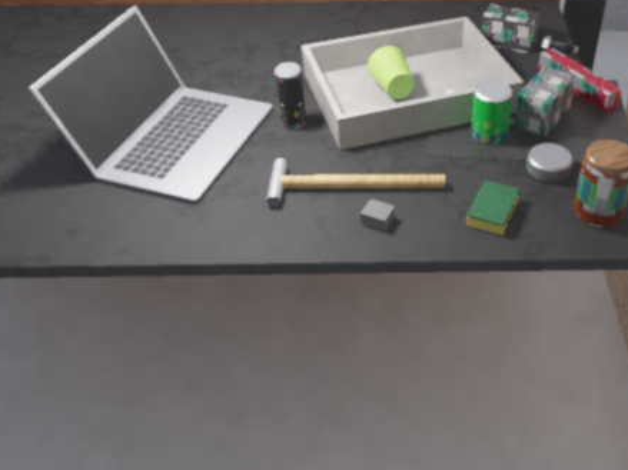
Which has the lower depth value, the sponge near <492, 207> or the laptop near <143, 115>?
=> The sponge.
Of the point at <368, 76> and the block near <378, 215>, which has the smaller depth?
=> The block near <378, 215>.
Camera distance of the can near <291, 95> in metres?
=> 1.47 m.
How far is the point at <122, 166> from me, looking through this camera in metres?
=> 1.47 m.
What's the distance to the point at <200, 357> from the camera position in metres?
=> 2.30 m.
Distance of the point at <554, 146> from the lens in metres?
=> 1.37 m.
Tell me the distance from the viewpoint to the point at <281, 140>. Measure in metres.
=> 1.51 m.
